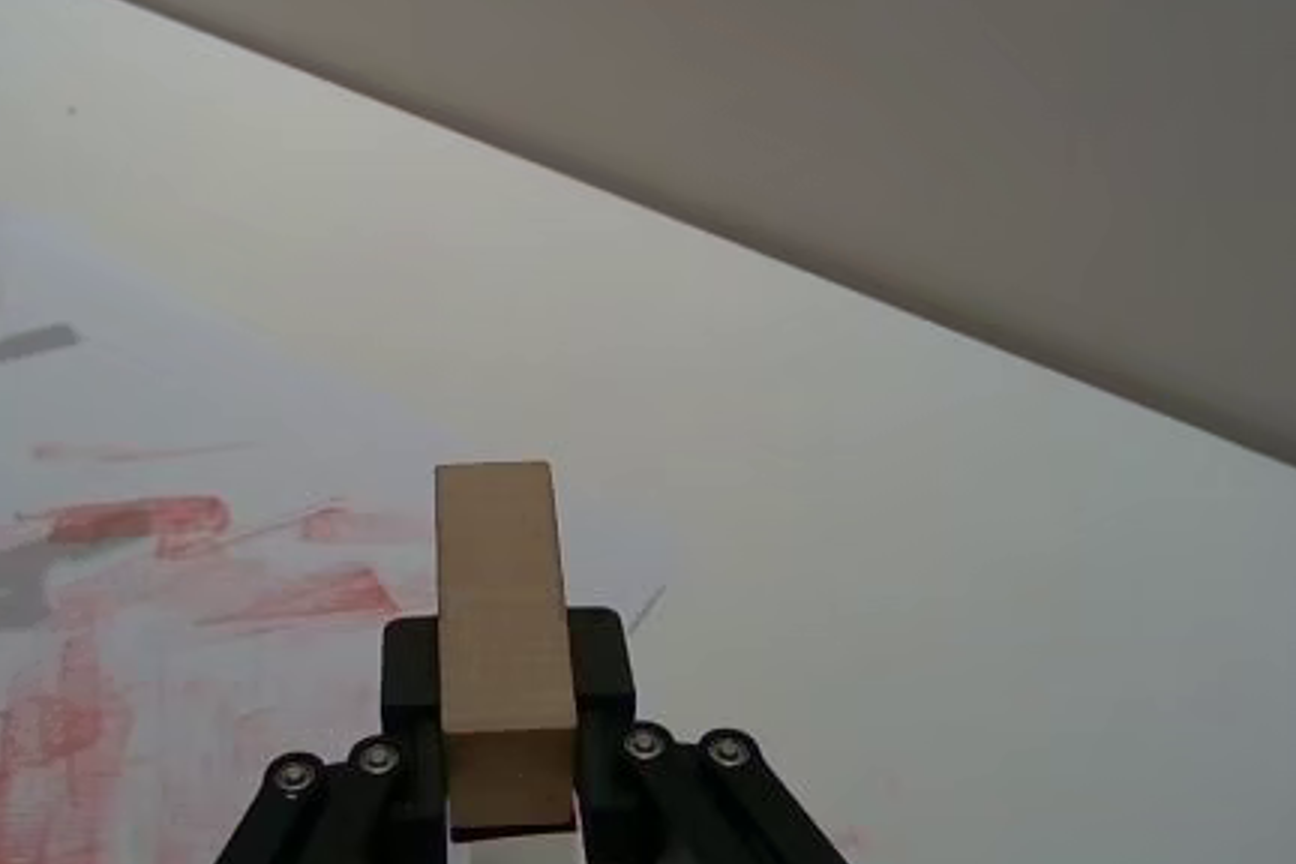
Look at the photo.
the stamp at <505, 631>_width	18 millimetres
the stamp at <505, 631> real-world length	50 millimetres
